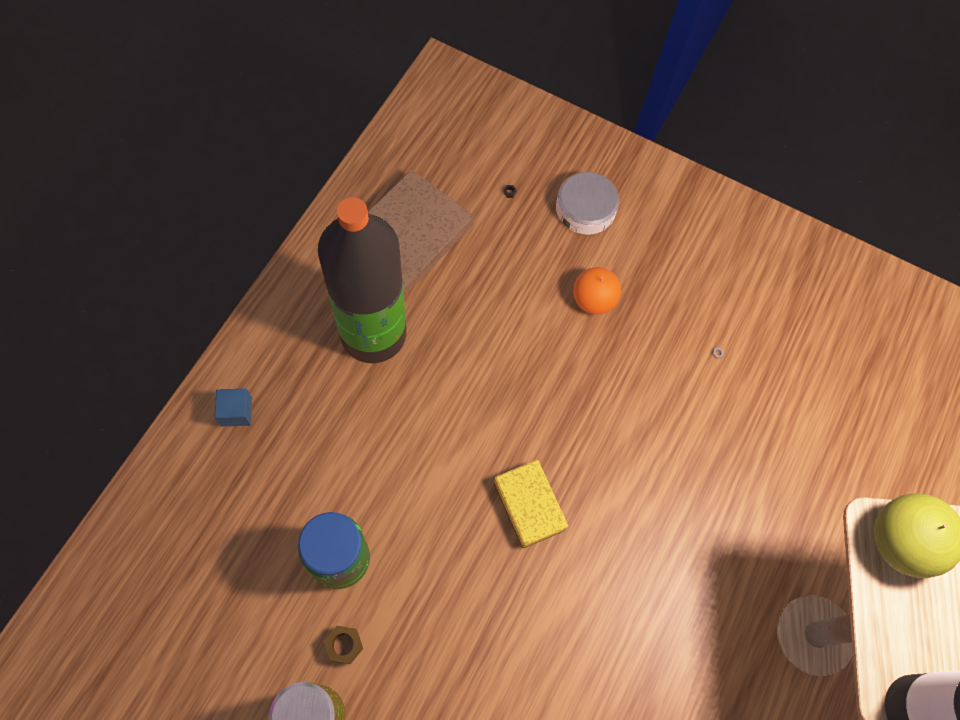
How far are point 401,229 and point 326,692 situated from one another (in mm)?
599

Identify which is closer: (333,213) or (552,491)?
(552,491)

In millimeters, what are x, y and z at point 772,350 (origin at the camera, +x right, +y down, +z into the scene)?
(392, -13, 1200)

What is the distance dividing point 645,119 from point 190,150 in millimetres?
1192

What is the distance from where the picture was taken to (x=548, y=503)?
3.554 feet

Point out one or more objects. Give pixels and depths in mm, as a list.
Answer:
- can (587, 203): 1230 mm
- cube (233, 407): 1100 mm

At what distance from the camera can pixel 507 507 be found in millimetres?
1083

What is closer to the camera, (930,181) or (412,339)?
(412,339)

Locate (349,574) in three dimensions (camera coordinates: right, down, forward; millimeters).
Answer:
(-144, 237, 989)

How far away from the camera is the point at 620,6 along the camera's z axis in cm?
261.7

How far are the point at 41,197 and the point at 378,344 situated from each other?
1609mm

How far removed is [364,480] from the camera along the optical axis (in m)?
1.11

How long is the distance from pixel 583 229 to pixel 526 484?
0.37 metres

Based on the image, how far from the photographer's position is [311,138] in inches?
94.74

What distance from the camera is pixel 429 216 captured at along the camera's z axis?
1.22 metres

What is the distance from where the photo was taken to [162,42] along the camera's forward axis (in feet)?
8.20

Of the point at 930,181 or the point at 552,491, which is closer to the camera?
the point at 552,491

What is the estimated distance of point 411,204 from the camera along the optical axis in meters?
1.23
